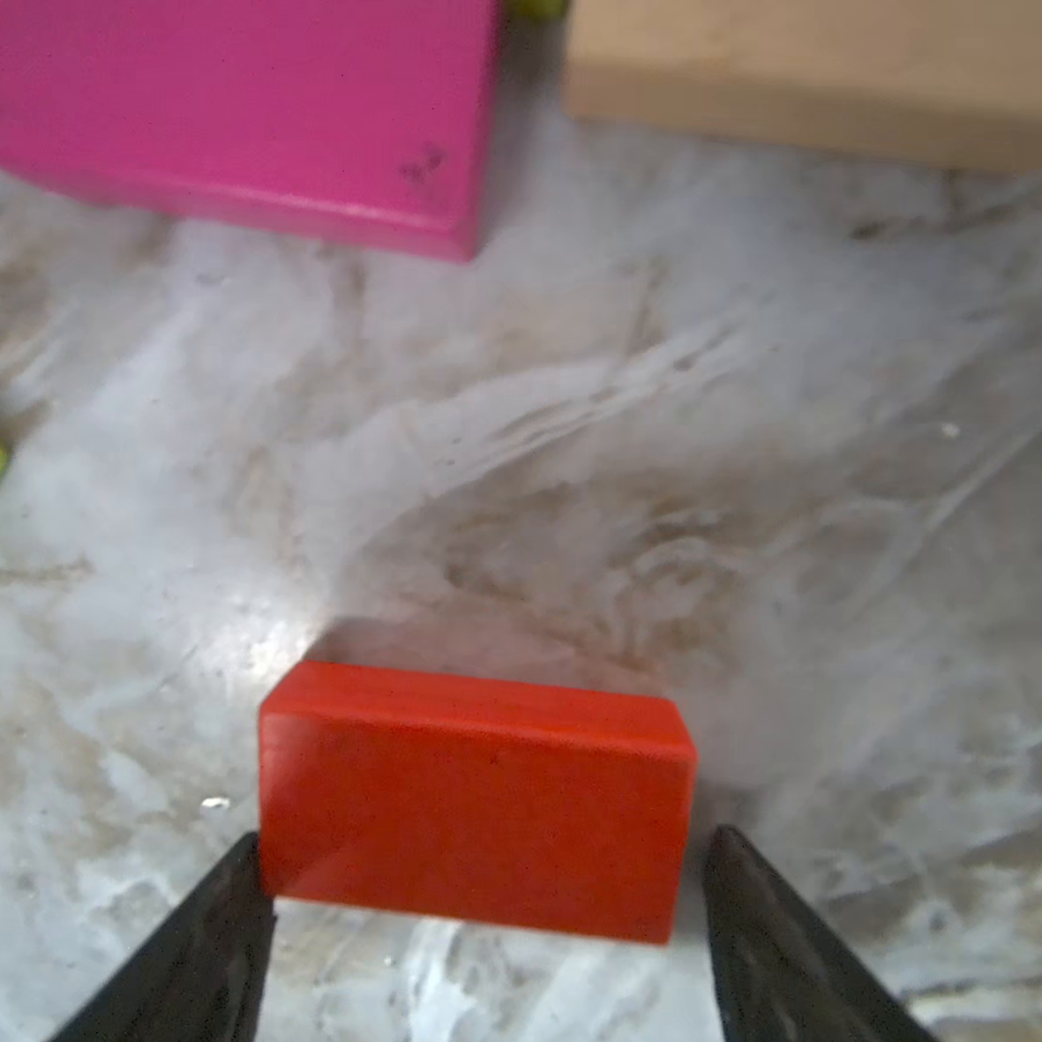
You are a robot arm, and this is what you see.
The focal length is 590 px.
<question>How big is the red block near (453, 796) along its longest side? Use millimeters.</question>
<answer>Around 59 mm long.</answer>
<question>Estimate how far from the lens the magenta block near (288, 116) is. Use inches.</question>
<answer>The depth is 2.6 in.</answer>
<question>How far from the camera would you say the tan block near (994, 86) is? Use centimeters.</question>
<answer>It's about 6.2 cm away.</answer>
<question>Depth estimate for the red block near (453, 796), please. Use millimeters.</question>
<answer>About 81 mm.</answer>
